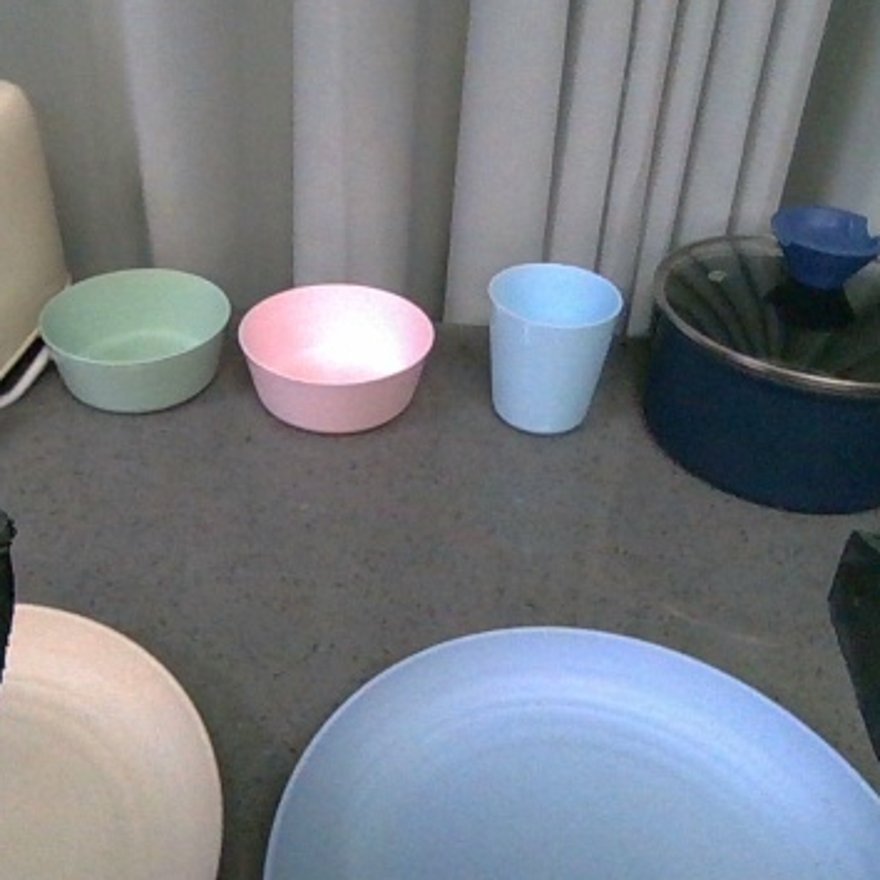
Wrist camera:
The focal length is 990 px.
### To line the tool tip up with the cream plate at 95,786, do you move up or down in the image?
Down.

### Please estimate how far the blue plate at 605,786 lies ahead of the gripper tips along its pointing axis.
16.7 centimetres.

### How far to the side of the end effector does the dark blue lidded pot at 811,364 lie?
Right: 22.6 centimetres.

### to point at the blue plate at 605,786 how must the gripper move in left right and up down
Right: 9.6 centimetres, down: 27.1 centimetres.

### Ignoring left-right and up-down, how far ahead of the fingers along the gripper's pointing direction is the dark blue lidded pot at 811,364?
34.0 centimetres.

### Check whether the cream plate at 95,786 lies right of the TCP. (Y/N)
N.

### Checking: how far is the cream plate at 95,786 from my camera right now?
36.9 centimetres.

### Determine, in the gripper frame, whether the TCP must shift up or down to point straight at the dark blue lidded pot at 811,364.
Down.

